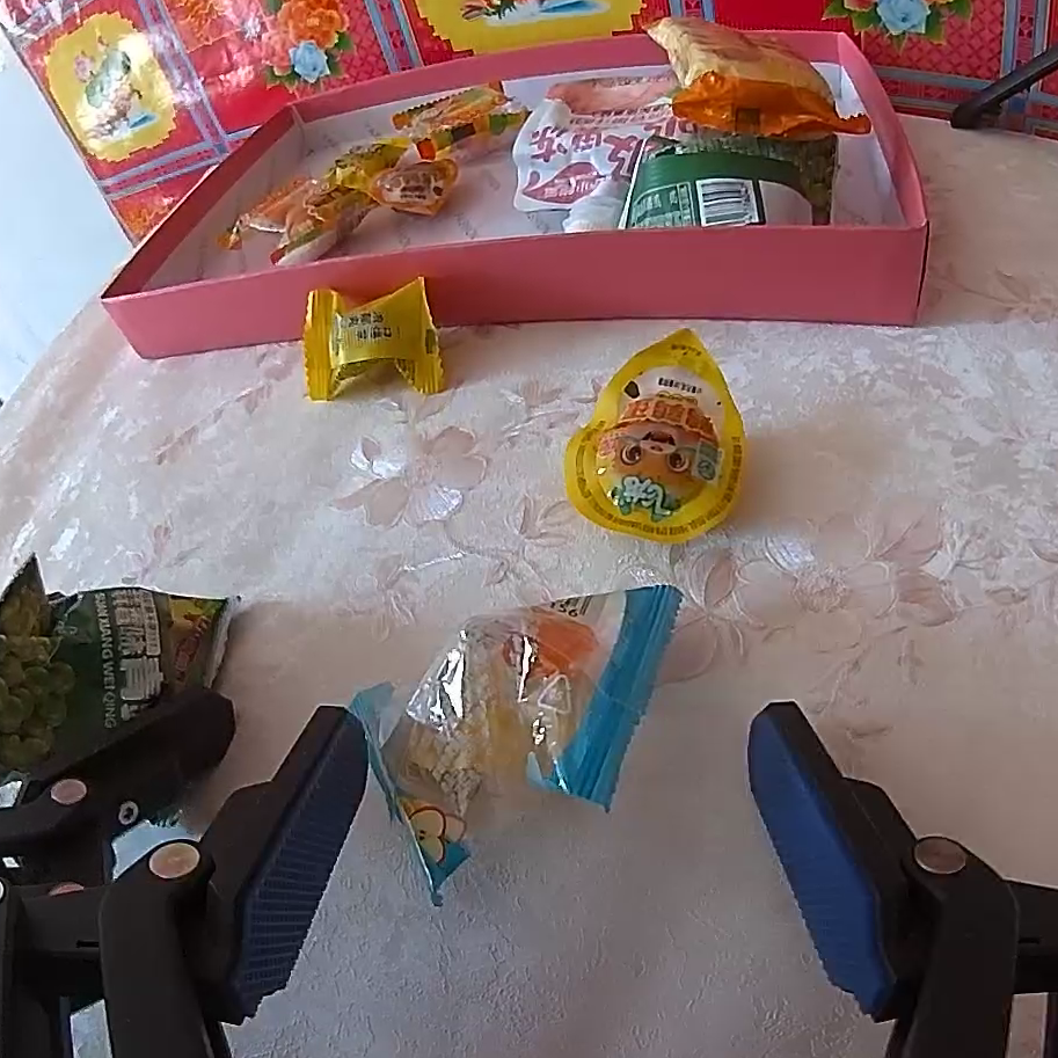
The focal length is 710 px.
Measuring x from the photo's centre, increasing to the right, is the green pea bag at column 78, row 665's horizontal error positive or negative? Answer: negative
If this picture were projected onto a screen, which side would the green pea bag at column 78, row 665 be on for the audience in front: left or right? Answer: left
